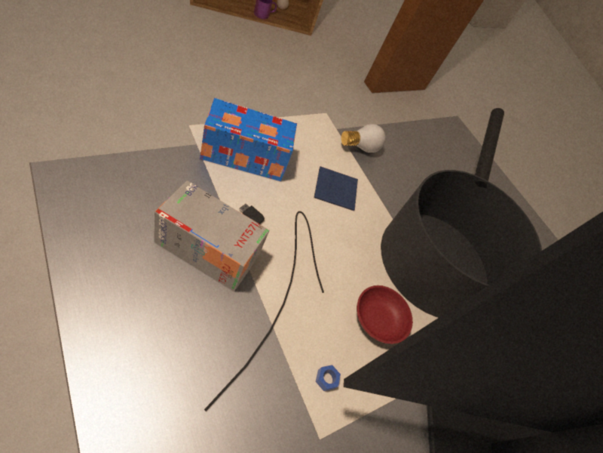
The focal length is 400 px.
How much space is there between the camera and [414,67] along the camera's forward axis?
2.057 metres

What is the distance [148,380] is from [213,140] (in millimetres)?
335

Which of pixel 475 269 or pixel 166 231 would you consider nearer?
pixel 166 231

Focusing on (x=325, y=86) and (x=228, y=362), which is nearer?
(x=228, y=362)

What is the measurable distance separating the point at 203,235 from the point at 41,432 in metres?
0.812

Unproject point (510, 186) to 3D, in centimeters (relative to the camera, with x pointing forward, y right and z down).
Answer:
(83.2, 43.7, -8.4)

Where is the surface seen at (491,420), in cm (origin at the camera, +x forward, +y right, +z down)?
(51.7, 24.7, 25.2)

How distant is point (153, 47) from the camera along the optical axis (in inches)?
70.03

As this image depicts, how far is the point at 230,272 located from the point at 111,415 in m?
0.192

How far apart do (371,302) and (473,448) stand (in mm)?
213

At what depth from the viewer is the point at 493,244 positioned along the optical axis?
0.657 m

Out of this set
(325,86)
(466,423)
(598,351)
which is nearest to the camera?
(598,351)

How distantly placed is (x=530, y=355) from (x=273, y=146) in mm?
425

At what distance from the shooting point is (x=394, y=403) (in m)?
0.502

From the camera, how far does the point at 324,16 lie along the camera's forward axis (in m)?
2.392

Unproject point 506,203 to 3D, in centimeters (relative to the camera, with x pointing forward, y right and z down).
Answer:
(62.2, 31.9, -3.6)

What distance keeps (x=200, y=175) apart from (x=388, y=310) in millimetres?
344

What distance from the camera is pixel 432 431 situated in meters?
0.487

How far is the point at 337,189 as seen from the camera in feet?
2.205

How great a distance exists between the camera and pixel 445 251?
66.7 centimetres

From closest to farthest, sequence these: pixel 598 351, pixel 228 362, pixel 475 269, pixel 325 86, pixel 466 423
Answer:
pixel 598 351, pixel 228 362, pixel 466 423, pixel 475 269, pixel 325 86

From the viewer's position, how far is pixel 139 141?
146.9 cm
